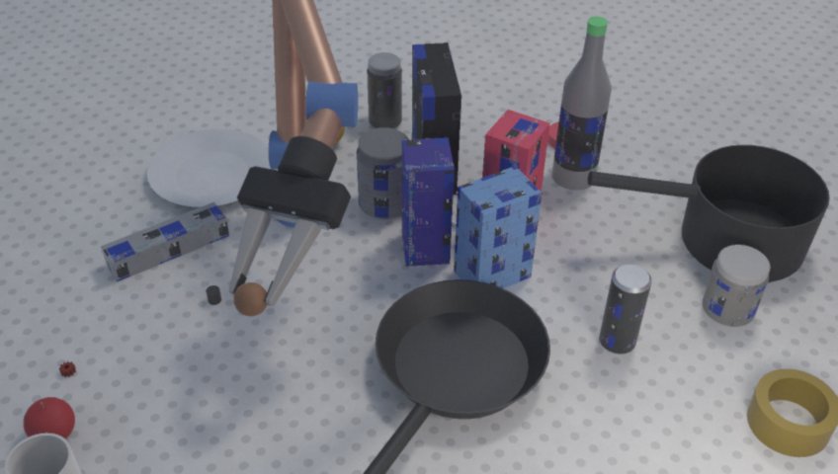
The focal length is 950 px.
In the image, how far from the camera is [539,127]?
1.425 m

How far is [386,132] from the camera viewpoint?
4.942 feet

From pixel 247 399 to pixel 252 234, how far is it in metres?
0.233

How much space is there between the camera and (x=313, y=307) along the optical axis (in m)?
1.402

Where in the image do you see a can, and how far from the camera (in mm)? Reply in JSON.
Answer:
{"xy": [625, 308], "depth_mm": 1273}

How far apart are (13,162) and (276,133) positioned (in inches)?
20.70

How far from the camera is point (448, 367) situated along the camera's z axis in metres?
1.315

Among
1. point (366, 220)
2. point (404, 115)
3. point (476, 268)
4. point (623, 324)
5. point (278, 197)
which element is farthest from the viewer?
point (404, 115)

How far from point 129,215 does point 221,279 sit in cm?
22.5

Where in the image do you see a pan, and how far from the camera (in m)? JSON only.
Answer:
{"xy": [458, 355], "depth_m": 1.332}

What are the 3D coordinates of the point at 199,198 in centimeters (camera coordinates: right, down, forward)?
(-36.3, -6.3, 156.5)

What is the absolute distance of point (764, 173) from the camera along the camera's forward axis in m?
1.536

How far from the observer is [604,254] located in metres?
1.491

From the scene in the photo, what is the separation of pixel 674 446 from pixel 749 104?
2.713ft

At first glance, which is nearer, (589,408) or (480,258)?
(589,408)

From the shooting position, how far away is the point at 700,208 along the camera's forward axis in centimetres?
143.4

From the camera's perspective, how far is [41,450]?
1134mm

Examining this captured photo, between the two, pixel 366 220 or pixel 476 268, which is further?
pixel 366 220

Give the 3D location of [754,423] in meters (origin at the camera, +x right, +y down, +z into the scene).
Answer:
(0.438, 0.243, 1.237)
